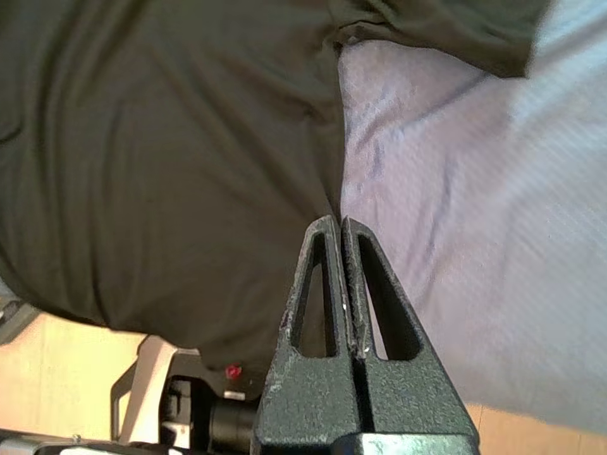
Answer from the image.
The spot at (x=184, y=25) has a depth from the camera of 0.39 m.
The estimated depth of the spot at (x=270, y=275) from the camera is 0.39 m.
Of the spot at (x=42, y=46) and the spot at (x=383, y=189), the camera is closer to the spot at (x=383, y=189).
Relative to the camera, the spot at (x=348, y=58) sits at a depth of 0.38 m.
